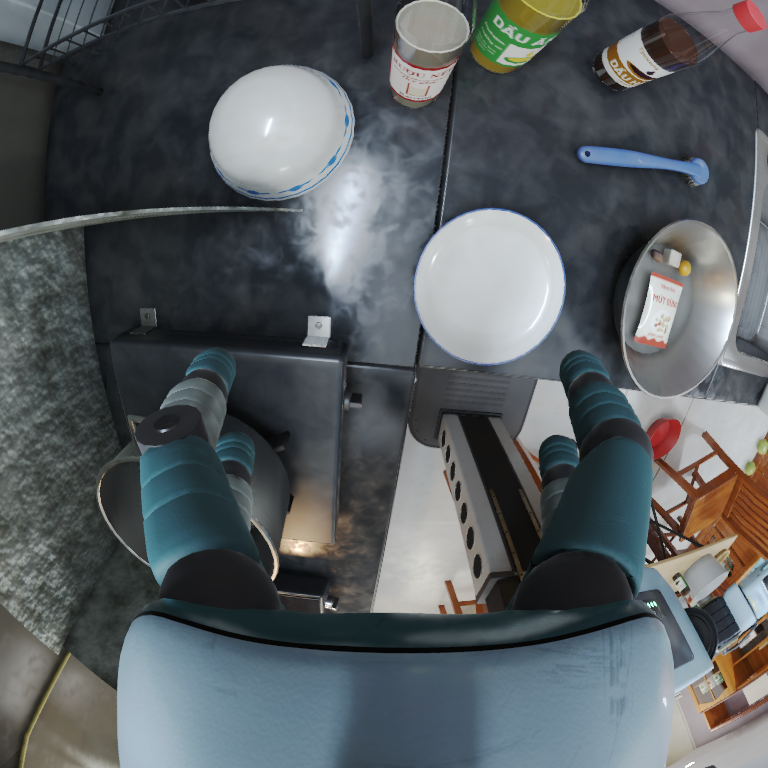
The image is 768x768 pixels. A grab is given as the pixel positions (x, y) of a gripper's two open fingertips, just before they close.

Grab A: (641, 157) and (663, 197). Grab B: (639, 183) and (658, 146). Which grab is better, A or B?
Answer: B

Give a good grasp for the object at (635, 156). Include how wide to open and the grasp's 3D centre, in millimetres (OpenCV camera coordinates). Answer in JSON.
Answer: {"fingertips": [[643, 149], [645, 176]], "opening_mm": 41, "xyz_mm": [367, -310, 331]}

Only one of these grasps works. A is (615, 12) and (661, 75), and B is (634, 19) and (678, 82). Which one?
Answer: B

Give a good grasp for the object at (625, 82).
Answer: [[642, 17], [682, 79]]

